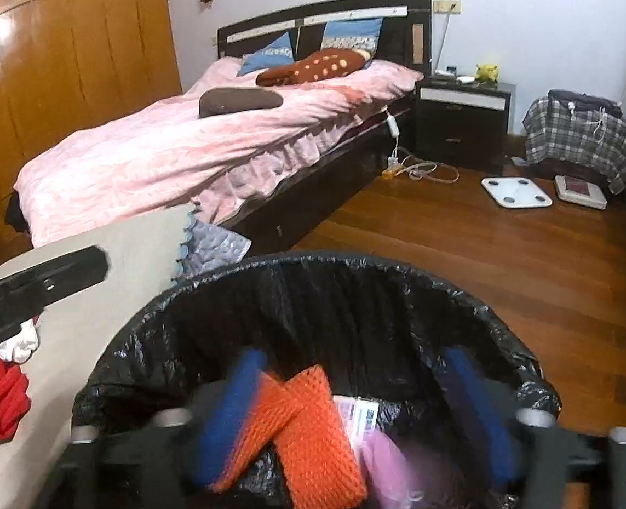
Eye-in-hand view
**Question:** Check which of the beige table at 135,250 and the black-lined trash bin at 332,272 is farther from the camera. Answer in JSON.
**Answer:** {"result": "beige table"}

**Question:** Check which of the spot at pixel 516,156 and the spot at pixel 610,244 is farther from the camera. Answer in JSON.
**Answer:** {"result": "spot at pixel 516,156"}

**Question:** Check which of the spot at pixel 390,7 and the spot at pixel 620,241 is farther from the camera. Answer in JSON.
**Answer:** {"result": "spot at pixel 390,7"}

